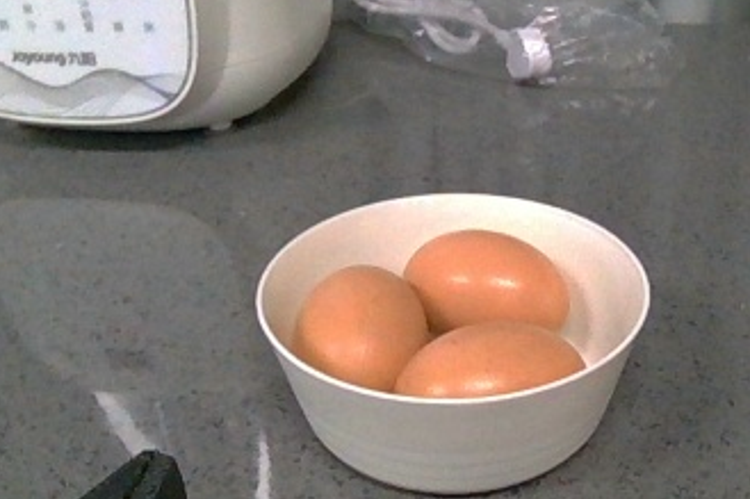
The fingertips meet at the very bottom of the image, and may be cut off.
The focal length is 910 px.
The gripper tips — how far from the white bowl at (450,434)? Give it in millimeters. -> 140 mm
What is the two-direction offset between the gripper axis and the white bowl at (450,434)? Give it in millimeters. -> left 12 mm; down 86 mm
